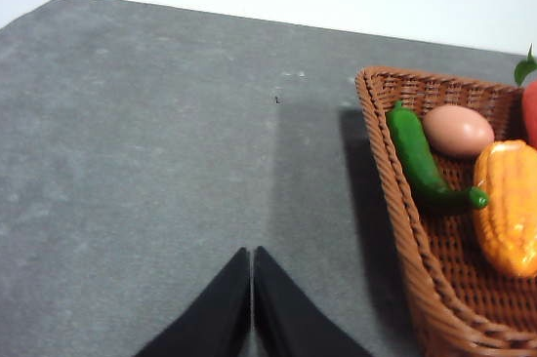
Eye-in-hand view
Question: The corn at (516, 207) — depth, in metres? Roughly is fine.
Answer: 0.27 m.

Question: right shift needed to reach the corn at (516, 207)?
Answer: Yes.

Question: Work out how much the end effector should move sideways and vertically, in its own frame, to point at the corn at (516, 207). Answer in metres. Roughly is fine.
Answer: 0.16 m right / 0.05 m down.

